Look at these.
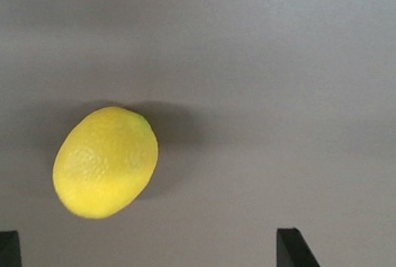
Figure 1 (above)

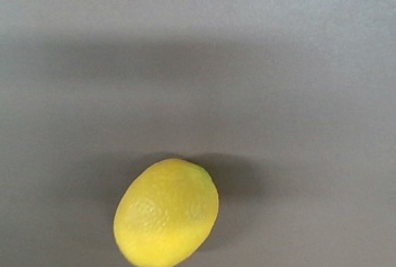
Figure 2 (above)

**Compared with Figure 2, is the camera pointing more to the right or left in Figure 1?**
Right.

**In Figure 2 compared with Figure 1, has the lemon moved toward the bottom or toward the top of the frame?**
Toward the bottom.

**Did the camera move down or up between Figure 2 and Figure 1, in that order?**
Down.

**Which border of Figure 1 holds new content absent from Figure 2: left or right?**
Right.

